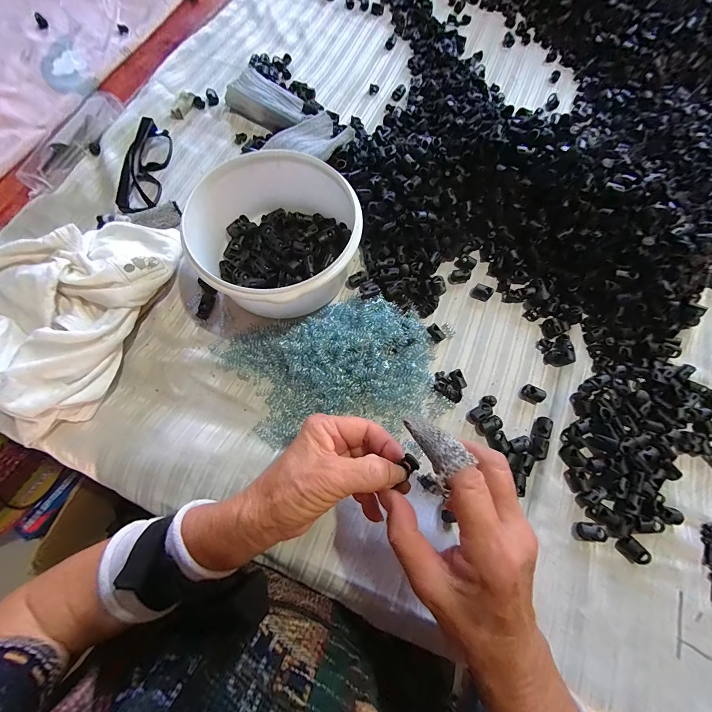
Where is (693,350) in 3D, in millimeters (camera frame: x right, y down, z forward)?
(358, -6, 330)

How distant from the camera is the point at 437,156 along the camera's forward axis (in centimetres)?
35.1

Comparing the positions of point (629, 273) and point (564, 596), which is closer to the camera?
point (564, 596)

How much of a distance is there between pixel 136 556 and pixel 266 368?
0.17 m

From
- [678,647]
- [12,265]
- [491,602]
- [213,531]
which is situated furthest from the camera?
[12,265]

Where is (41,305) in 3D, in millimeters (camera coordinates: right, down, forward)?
(-279, -44, 276)

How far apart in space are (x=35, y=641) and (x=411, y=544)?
0.24m

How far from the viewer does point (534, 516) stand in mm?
276

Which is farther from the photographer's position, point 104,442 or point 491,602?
point 104,442

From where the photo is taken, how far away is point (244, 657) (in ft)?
0.78

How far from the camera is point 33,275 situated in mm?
282

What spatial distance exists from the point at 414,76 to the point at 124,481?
0.62m

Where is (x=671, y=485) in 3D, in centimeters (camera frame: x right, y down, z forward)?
(28.9, 11.9, 28.5)

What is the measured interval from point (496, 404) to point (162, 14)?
79.8 cm

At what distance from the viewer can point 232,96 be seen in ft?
1.38

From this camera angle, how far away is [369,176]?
1.164ft

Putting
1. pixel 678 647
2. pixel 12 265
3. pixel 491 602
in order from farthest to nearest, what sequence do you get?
1. pixel 12 265
2. pixel 678 647
3. pixel 491 602

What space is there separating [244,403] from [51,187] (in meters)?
0.37

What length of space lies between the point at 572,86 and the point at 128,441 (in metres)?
0.72

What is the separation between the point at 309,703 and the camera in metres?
0.23

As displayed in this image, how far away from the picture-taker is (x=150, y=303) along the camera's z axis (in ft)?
1.07

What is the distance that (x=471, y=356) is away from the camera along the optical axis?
326 millimetres

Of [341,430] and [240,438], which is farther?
[240,438]
